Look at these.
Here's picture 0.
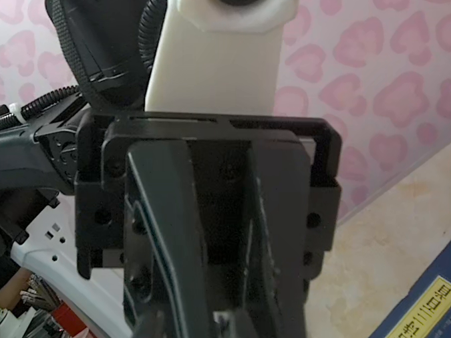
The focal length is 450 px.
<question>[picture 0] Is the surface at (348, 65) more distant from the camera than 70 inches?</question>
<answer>no</answer>
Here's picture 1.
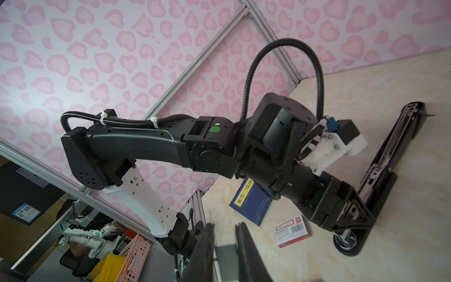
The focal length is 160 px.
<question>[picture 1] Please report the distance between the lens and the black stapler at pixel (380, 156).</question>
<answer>11.0 inches</answer>
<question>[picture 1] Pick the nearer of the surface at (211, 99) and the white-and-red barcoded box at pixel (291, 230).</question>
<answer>the white-and-red barcoded box at pixel (291, 230)</answer>
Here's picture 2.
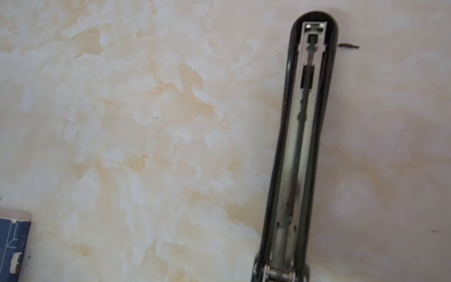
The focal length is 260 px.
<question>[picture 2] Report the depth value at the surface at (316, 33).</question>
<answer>6.2 inches</answer>
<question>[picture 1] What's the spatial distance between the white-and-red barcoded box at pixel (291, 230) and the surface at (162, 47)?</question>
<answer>29.2 inches</answer>
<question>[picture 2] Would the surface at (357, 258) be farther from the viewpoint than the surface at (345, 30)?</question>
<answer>no</answer>
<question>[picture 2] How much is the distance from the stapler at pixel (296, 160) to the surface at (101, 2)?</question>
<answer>9.1 inches</answer>
